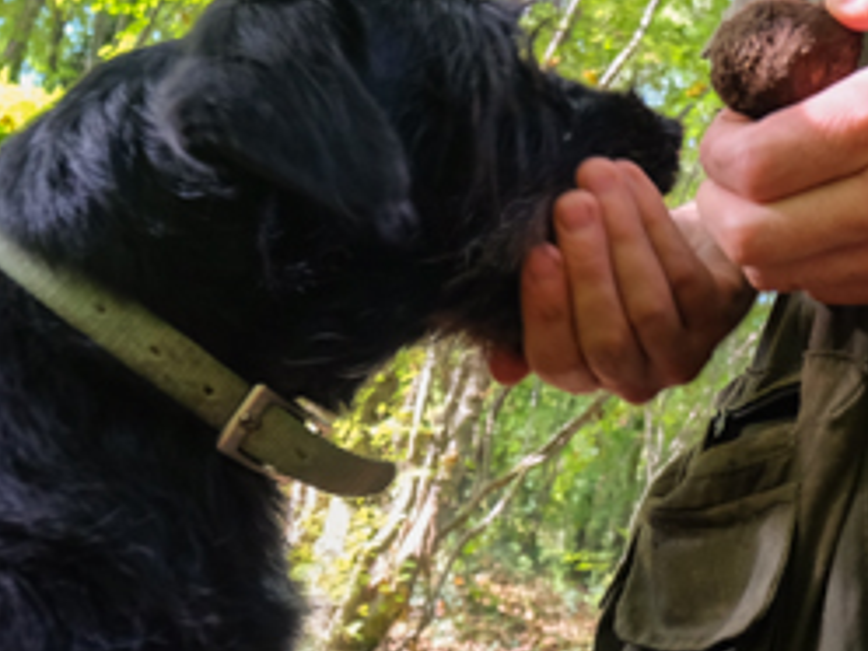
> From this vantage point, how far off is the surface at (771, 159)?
It's 0.393 m away.
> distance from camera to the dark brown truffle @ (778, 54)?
It's roughly 0.412 m from the lens.
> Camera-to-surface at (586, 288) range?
I'd say 0.546 m.
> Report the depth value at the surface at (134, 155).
Roughly 0.551 m from the viewpoint.
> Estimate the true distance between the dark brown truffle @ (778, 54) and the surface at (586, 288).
About 0.161 m, straight-line.
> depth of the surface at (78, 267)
It's roughly 0.532 m from the lens.
